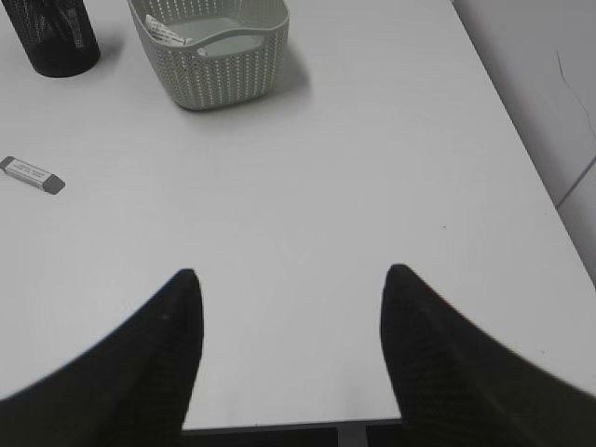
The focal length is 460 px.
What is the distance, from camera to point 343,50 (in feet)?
1.874

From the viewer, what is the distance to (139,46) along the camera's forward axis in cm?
56.5

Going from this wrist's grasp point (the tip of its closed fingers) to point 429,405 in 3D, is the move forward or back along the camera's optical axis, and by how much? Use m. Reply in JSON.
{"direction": "back", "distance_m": 0.033}

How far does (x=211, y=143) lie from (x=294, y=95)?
0.380 ft

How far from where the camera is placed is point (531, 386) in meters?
0.069

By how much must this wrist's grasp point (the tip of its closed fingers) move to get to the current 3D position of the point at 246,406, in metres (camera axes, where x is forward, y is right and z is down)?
(0.195, -0.036, 0.112)

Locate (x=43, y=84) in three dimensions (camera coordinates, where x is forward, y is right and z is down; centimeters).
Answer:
(51.8, -28.9, -13.7)

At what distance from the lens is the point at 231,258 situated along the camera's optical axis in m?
0.386

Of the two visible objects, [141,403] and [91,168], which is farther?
[91,168]

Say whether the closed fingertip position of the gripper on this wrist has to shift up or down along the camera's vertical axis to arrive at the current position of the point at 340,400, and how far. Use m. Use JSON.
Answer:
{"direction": "down", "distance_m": 0.110}

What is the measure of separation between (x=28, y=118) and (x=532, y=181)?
1.695 ft

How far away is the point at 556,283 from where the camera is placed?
38.1cm

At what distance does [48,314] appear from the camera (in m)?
0.352

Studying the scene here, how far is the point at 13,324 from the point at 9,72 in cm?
32.6

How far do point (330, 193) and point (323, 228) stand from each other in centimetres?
4.2

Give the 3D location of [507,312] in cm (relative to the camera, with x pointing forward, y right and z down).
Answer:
(36.4, 16.4, 8.4)

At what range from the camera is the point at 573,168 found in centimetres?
43.0

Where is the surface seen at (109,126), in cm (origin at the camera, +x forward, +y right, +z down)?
(48.1, -20.0, -8.4)

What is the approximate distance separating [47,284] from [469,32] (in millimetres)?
583

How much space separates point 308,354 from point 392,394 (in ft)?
0.212

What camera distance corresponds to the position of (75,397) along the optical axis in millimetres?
66

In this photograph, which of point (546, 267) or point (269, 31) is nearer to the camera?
point (546, 267)

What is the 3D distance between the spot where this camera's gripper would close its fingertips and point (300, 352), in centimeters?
23.4

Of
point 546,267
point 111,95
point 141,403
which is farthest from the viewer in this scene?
point 111,95

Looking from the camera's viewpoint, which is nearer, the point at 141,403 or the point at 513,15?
the point at 141,403

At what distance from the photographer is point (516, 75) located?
1.696 ft

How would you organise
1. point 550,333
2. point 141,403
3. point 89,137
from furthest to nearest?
point 89,137 → point 550,333 → point 141,403
